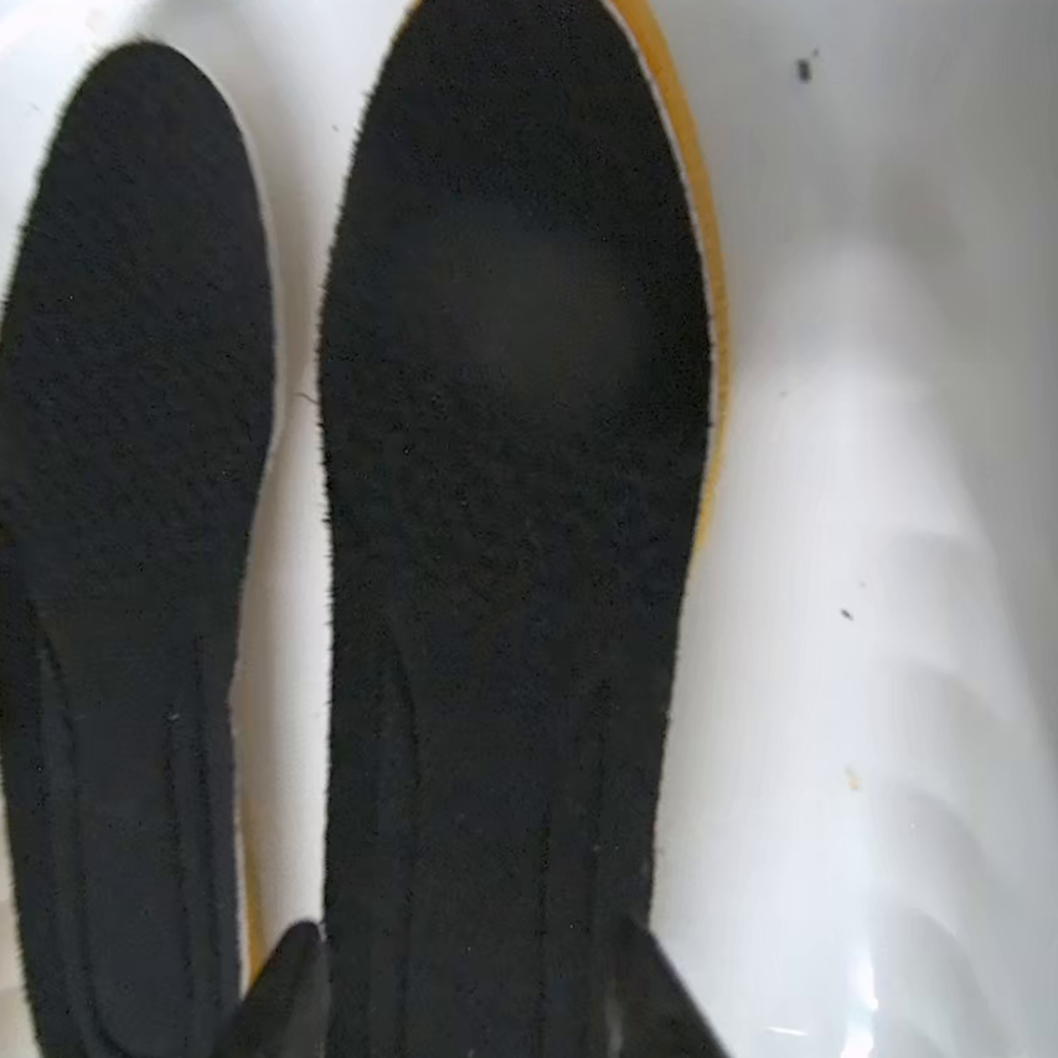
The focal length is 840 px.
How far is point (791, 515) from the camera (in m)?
0.156
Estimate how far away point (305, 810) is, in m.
0.194
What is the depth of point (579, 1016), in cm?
15.3
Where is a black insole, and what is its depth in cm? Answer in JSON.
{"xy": [515, 311], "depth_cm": 14.6}
